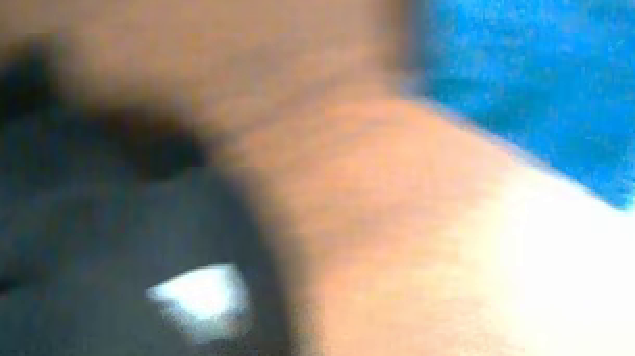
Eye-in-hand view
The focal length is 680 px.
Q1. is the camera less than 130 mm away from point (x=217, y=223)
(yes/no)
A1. No

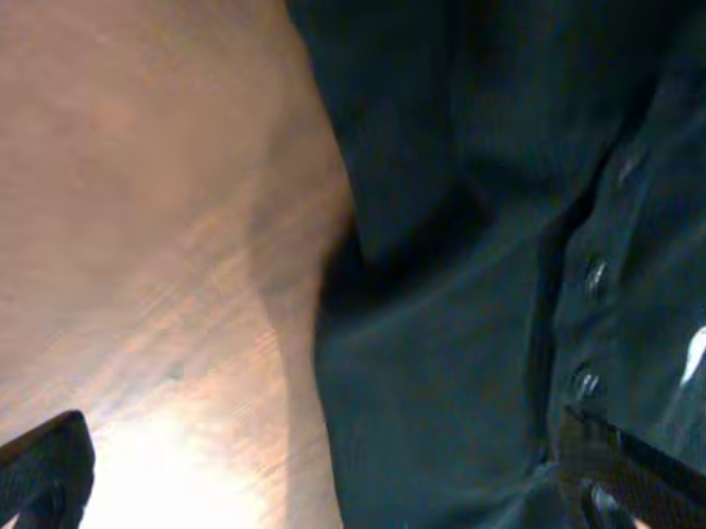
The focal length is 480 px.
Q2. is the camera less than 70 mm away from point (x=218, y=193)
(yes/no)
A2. No

